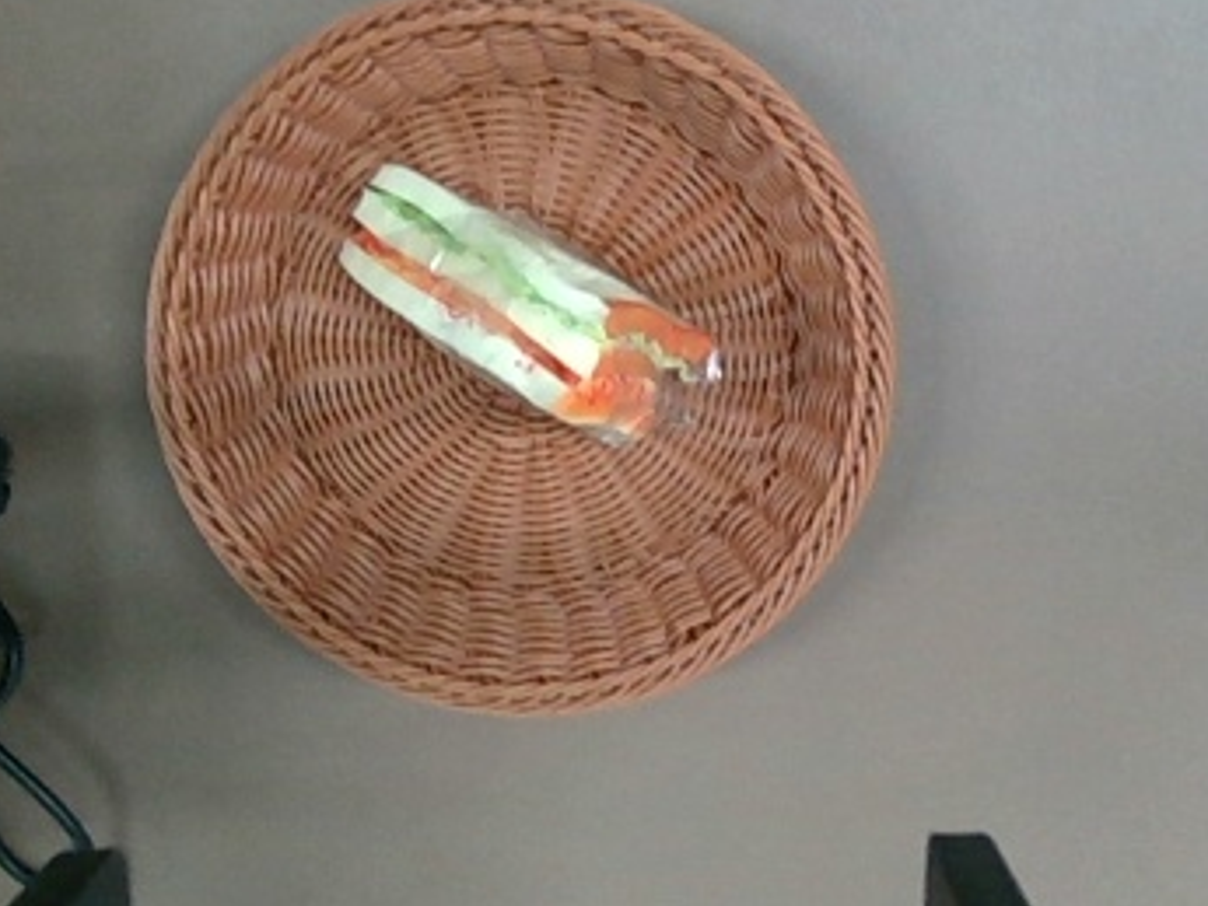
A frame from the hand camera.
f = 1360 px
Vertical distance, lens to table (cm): 58.6
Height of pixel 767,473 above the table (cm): 2.5
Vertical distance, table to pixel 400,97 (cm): 3.2
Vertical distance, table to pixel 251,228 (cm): 3.4
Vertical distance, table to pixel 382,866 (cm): 0.0
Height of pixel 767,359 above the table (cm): 1.6
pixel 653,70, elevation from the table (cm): 4.6
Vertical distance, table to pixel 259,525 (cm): 4.4
